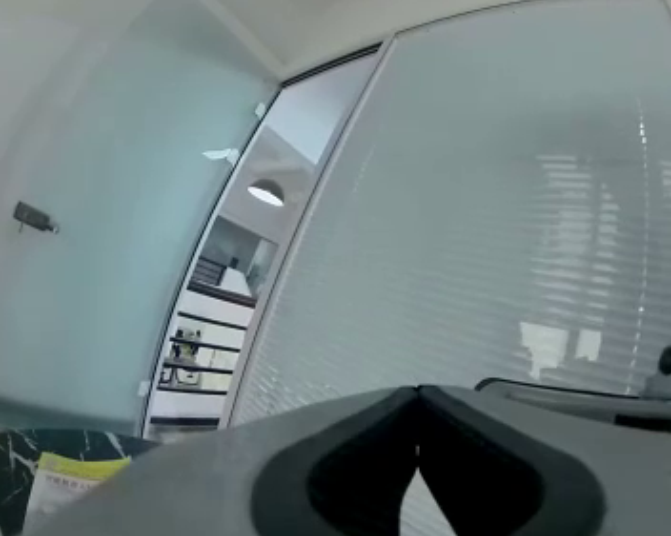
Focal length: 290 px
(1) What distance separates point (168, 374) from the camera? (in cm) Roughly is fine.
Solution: Roughly 169 cm.
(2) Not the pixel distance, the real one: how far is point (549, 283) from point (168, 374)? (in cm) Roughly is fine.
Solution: Roughly 198 cm.
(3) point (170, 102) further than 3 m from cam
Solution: No.
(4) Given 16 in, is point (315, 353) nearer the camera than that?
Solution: No.
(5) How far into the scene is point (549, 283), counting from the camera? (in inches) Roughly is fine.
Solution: Roughly 16 in.
